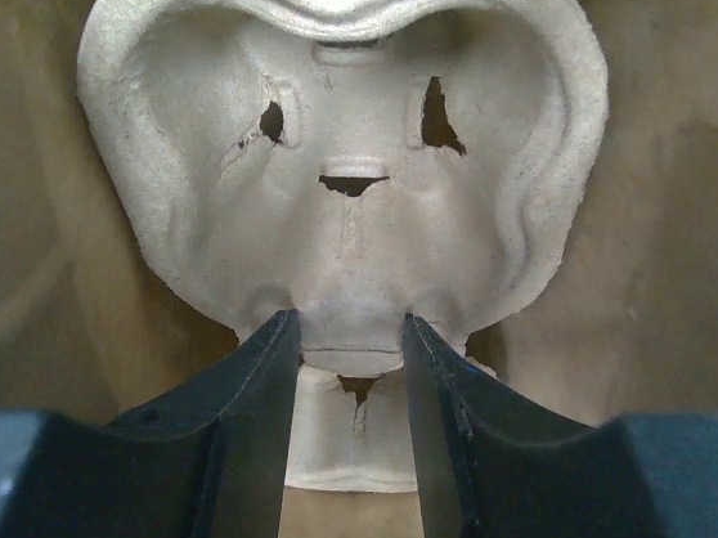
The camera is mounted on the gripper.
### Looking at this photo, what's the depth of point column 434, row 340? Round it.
Roughly 5 in from the viewpoint.

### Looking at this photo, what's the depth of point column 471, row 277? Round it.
Roughly 6 in from the viewpoint.

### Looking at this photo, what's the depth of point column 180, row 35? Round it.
Roughly 4 in from the viewpoint.

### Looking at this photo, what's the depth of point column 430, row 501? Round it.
Roughly 4 in from the viewpoint.

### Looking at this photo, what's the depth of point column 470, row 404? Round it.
Roughly 3 in from the viewpoint.

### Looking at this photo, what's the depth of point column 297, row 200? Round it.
Roughly 6 in from the viewpoint.

